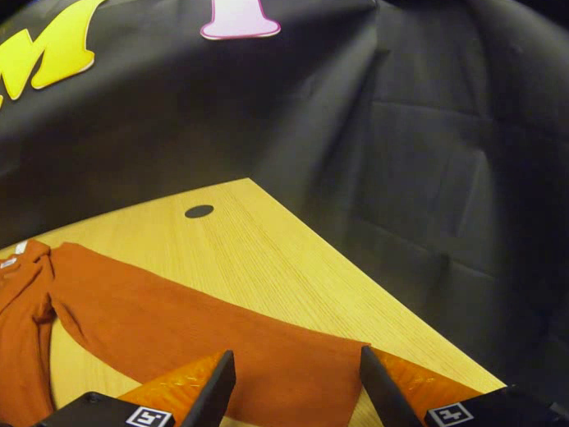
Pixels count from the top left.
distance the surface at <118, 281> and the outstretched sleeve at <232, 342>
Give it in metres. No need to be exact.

0.18 metres

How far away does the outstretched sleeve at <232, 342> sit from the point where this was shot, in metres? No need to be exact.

0.18 metres

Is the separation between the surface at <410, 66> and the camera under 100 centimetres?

yep

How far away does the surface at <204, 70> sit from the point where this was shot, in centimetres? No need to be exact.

46 centimetres

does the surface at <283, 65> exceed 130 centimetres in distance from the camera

nope

